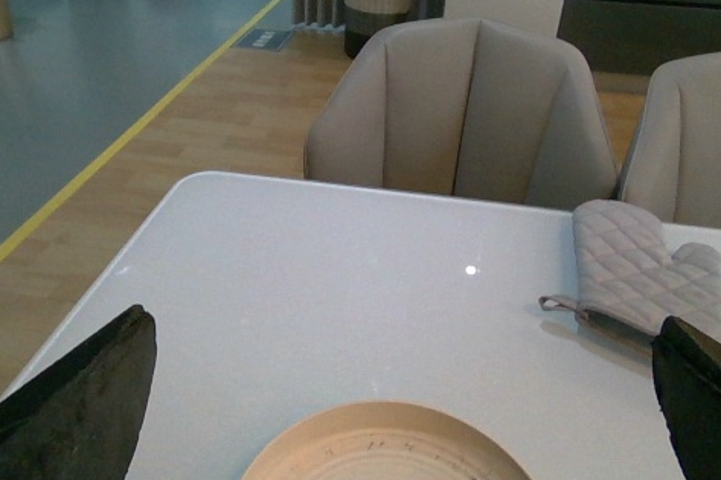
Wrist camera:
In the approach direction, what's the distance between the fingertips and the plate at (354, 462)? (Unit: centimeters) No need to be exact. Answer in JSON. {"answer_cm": 22}
